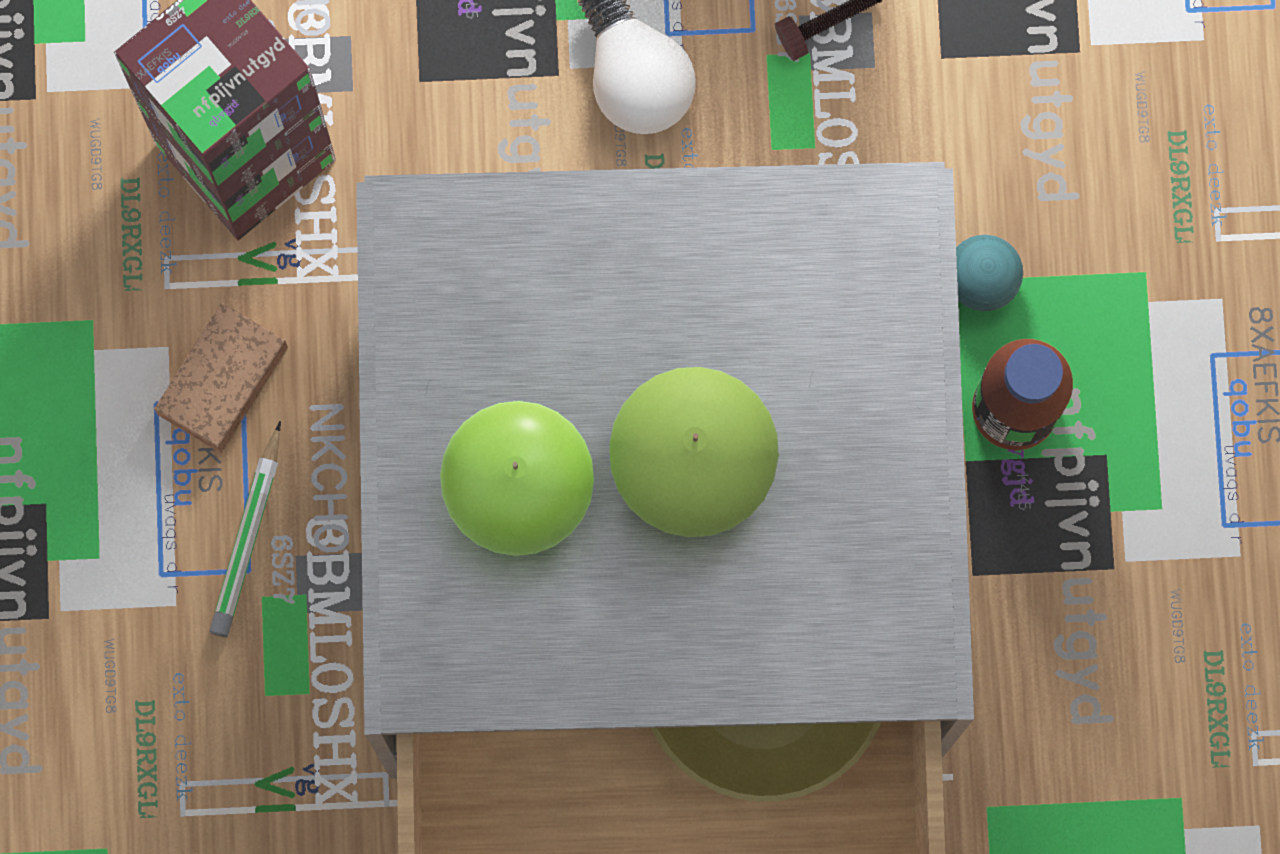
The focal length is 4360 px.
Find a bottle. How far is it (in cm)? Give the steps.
Position in the image: (1022, 394)
Edge pixels: (982, 374), (1061, 414)
Size in the image = sqrt((1061 - 982)**2 + (414 - 374)**2) = 89 px
Real size ~ 4.7 cm
Depth = focal length * real size / size in the image = 4360 * 4.7 / 89 = 230.2 cm
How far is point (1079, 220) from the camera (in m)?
2.452
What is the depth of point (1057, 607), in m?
2.416
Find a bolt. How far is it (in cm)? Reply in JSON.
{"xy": [812, 27], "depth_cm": 245.3}
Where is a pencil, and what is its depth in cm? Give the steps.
Position in the image: (246, 538)
Edge pixels: (217, 635), (279, 421)
Size in the image = sqrt((279 - 217)**2 + (635 - 421)**2) = 223 px
Real size ~ 12.4 cm
Depth = focal length * real size / size in the image = 4360 * 12.4 / 223 = 242.4 cm
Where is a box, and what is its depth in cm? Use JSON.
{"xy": [228, 106], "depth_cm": 224.5}
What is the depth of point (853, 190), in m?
2.197
